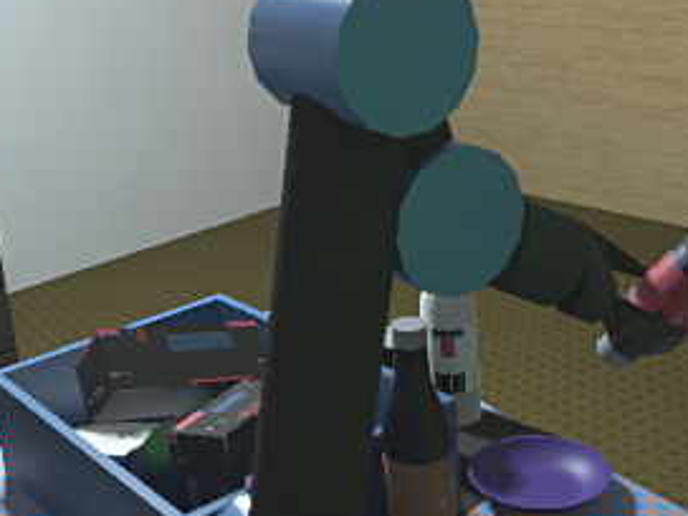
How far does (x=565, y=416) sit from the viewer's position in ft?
8.348

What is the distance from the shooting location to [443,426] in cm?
97.0

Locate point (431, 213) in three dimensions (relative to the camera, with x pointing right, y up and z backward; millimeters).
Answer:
(54, 28, -712)

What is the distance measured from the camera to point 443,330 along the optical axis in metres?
1.226

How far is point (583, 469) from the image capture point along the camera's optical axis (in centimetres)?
114.5

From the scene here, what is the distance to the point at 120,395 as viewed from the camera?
3.490 ft

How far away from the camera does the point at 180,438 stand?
3.292 feet

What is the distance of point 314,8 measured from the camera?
2.124 ft

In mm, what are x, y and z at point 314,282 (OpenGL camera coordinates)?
(-18, -14, -689)

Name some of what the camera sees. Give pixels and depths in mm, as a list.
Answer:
- bowl (540, 474): 1154 mm
- bottle (684, 292): 860 mm
- box (165, 368): 1096 mm

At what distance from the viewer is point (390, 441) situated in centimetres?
97.2
